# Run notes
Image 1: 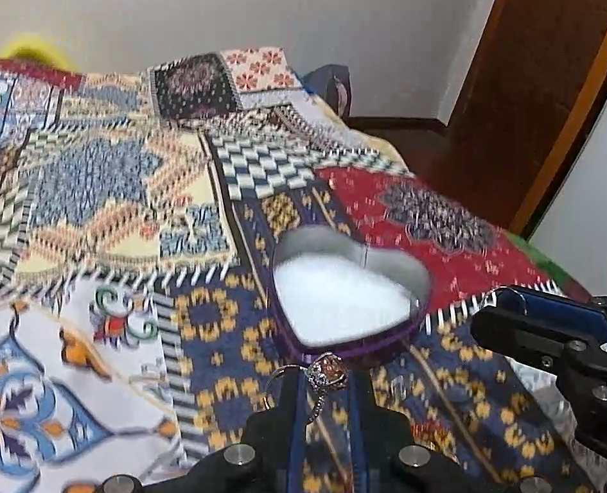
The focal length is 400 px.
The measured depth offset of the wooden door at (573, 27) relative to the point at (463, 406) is 108.6cm.
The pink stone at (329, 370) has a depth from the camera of 12.0cm.
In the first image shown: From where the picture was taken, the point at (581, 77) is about 132.2cm away.
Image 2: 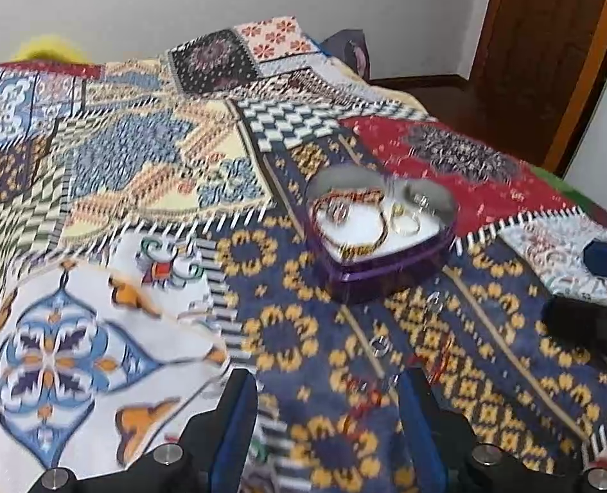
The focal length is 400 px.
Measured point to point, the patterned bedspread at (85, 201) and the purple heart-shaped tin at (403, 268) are 25.8cm apart.
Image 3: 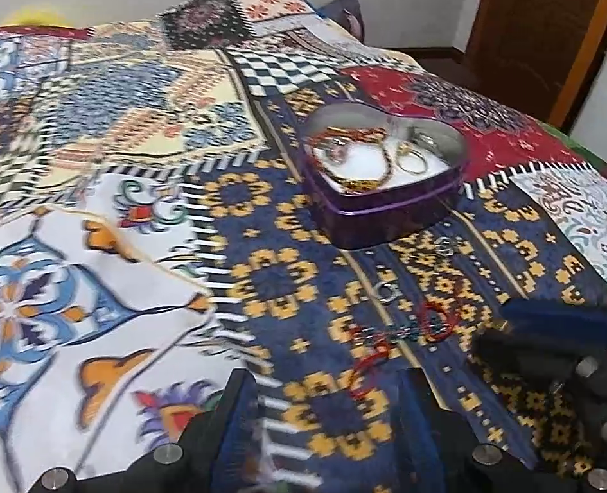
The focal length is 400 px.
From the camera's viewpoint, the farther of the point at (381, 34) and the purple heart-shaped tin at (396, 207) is the point at (381, 34).
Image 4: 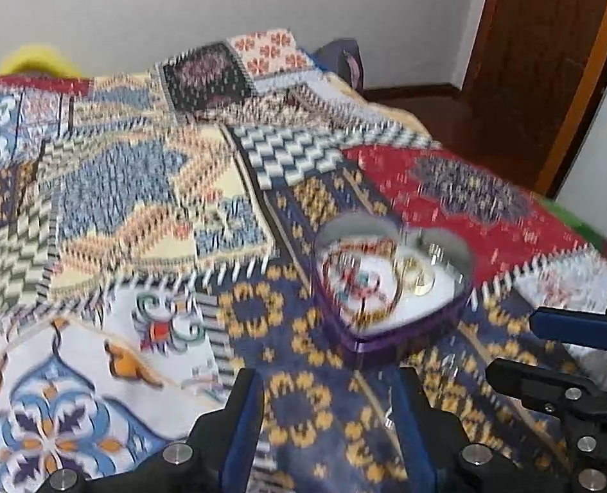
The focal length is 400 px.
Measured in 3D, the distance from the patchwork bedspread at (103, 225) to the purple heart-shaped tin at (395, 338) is 23.2cm.
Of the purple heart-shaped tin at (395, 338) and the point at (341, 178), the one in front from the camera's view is the purple heart-shaped tin at (395, 338).
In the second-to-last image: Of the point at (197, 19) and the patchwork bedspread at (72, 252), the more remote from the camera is the point at (197, 19).
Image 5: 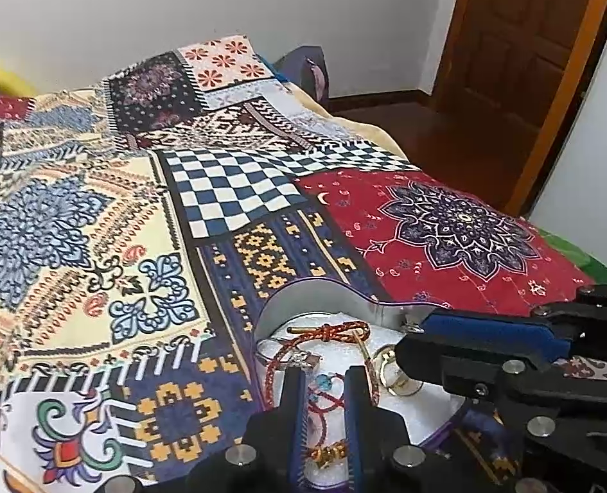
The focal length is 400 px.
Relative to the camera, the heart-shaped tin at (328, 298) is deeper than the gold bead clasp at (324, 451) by 5.7cm.
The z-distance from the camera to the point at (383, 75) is 187.7cm.
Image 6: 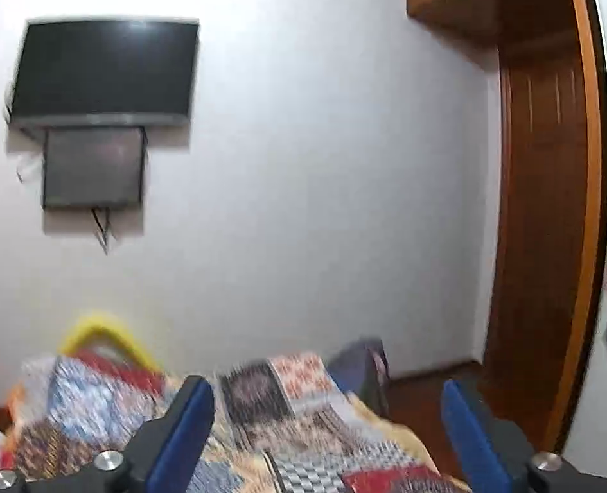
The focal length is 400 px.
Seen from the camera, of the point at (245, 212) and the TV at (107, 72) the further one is the point at (245, 212).
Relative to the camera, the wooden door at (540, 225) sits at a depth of 183.9cm.
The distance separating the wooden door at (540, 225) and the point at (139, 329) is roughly 201.1cm.
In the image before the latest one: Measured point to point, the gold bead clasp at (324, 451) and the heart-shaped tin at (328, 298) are 7.6cm apart.
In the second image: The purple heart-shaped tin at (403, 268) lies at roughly 21.6cm from the camera.
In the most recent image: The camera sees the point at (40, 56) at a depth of 113.2cm.
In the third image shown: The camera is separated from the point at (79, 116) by 28.6cm.
